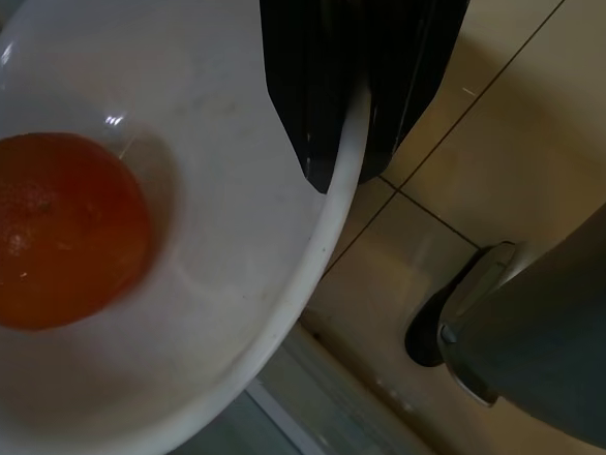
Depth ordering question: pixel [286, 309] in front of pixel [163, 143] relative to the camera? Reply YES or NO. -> YES
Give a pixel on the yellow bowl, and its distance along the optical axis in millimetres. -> not in the image
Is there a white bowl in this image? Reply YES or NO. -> YES
